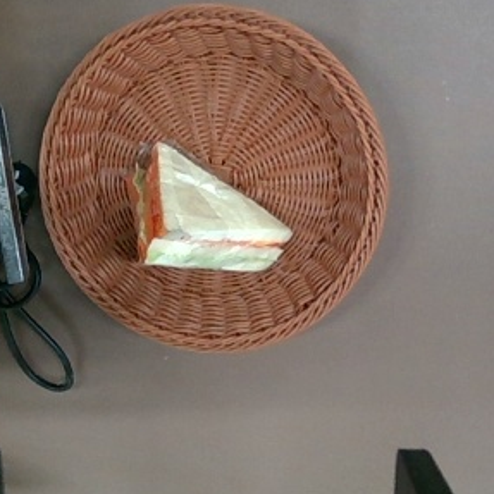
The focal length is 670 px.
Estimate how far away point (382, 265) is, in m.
0.622
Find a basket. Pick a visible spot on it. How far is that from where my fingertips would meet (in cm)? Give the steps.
Where the fingertips would meet: pixel (204, 458), depth ≈ 16.3 cm
Basket: pixel (319, 81), depth ≈ 54.4 cm
Forward = object depth - fingertip depth = 54.4 - 16.3 = 38.1 cm
Right of the fingertips ≈ 6.5 cm
Down from the fingertips ≈ -18.5 cm
Straight-line distance = √(forward² + right² + down²) = √(38.1² + 6.5² + (-18.5)²) = 42.8 cm
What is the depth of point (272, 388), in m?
0.661
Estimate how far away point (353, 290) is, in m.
0.630
